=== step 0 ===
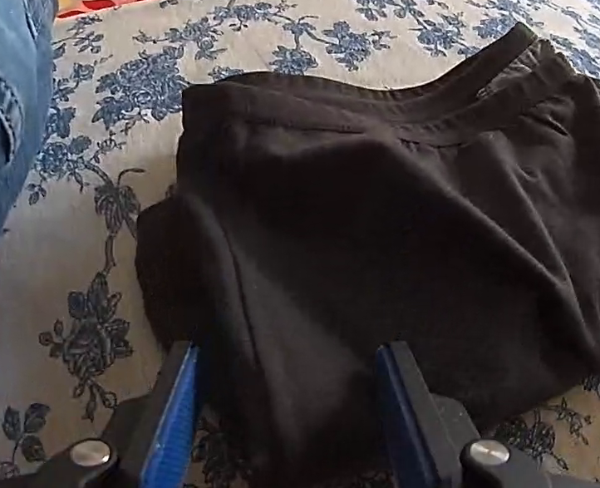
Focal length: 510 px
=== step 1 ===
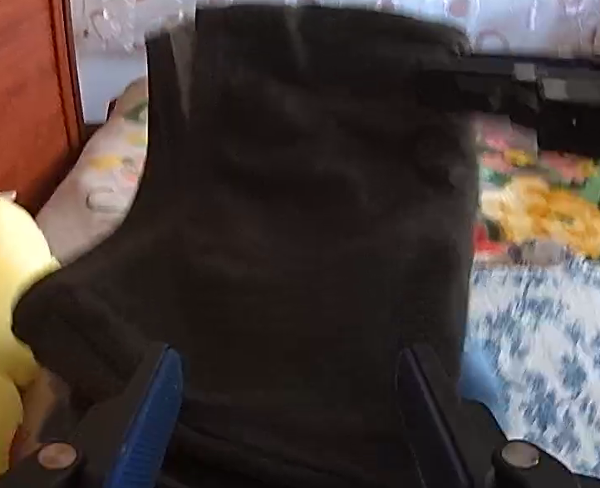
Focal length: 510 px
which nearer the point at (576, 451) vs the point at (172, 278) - the point at (172, 278)
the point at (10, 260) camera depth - 47.6 centimeters
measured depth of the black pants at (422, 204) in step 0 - 14.0 centimeters
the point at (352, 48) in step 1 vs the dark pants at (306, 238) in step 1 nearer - the dark pants at (306, 238) in step 1
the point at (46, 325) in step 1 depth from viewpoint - 14.5 centimeters
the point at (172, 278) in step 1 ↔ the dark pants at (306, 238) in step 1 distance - 4.7 centimeters
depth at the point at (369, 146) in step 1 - 19.7 centimeters
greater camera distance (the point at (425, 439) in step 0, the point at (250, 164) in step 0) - the point at (250, 164) in step 0
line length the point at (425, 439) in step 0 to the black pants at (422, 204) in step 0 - 7.5 centimeters
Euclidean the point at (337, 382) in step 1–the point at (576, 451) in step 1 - 22.9 centimeters
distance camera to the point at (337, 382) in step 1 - 13.9 centimeters
